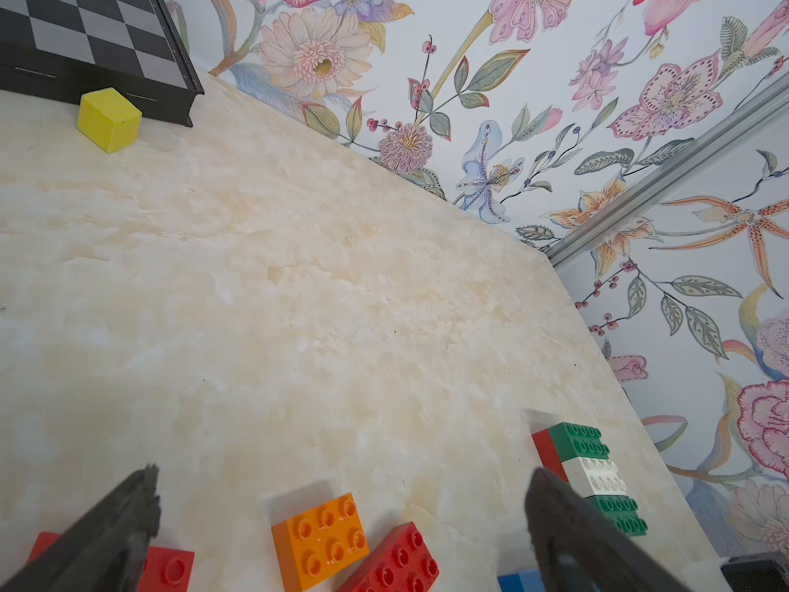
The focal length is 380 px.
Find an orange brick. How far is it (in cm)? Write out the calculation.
Position in the image: (320, 540)
Endpoints: (278, 562), (361, 526)
Apparent size = sqrt((361 - 278)^2 + (562 - 526)^2) = 90 px
Physical size: about 5.0 cm
Depth = focal length * physical size / apparent size = 380 * 5.0 / 90 = 21.1 cm
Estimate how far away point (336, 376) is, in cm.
30.6
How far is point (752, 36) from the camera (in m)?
0.54
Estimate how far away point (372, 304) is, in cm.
38.3
